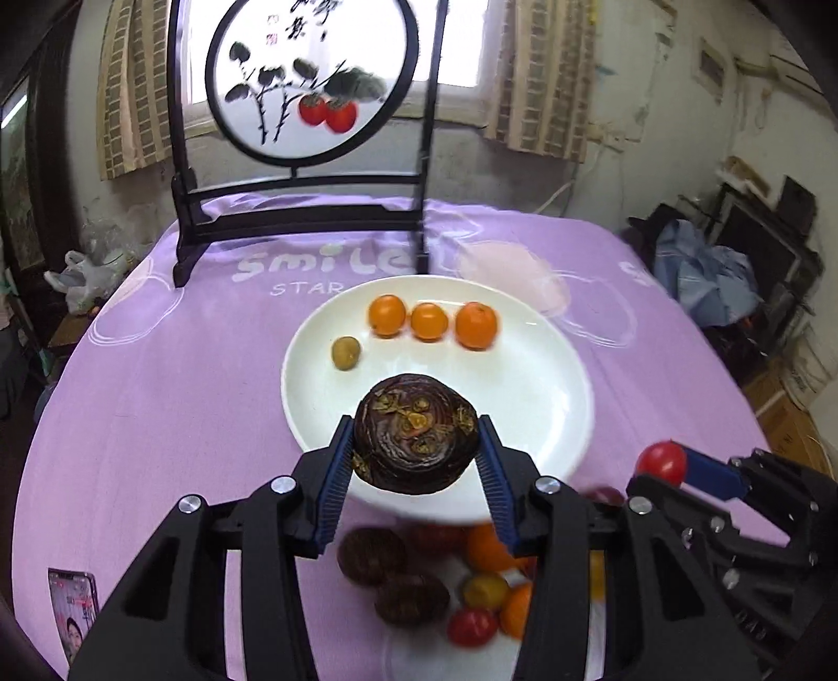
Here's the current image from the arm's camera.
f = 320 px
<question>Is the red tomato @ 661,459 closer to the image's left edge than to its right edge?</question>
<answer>no</answer>
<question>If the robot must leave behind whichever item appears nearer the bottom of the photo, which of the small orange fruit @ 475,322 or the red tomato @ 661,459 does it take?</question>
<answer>the small orange fruit</answer>
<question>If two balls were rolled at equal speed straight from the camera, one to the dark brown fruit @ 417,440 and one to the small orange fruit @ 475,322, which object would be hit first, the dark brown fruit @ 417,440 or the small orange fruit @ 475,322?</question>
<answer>the dark brown fruit</answer>
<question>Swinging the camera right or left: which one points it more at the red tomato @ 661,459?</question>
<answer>right</answer>
